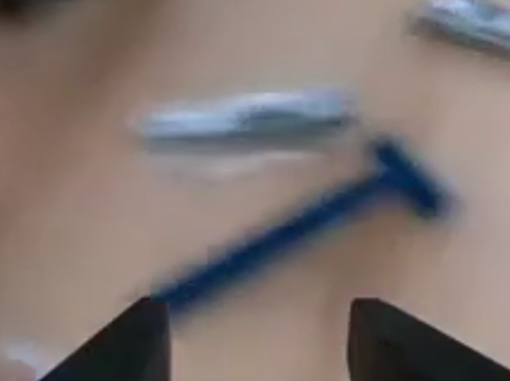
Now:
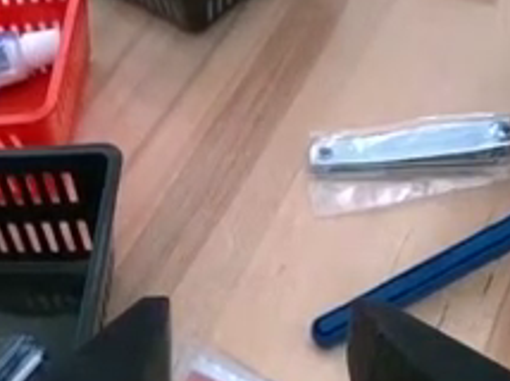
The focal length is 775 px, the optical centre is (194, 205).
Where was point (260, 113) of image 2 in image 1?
[94, 84]
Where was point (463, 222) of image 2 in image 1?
[293, 193]
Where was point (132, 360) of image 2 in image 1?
on the gripper
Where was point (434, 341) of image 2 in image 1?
on the gripper
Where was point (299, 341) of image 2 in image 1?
hidden
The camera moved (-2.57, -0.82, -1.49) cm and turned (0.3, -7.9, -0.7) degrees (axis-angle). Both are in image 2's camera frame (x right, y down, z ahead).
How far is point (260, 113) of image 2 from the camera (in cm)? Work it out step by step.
Match in image 1: (94, 84)
Lens distortion: small
Corrected for the turn = (94, 84) rotated by (-0.3, 7.9, 0.7) degrees = (203, 89)
Shift in x = 203 - 260 = -57 px
Pixels from centre = 203 - 194 = 9 px
Depth = (focal length · move right - pixels from centre · move ahead) / shift = (775 · (-2.57) - 9 · (-1.49)) / (-57) = (-1991.75 - (-13.41)) / (-57) = -1978.34 / (-57) = 34.7 cm
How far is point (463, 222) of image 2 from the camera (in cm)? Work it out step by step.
Match in image 1: (293, 193)
Lens distortion: small
Corrected for the turn = (293, 193) rotated by (-0.3, 7.9, 0.7) degrees = (404, 199)
Shift in x = 404 - 463 = -59 px
Pixels from centre = 404 - 194 = 210 px
Depth = (focal length · move right - pixels from centre · move ahead) / shift = (775 · (-2.57) - 210 · (-1.49)) / (-59) = (-1991.75 - (-312.9)) / (-59) = -1678.85 / (-59) = 28.5 cm
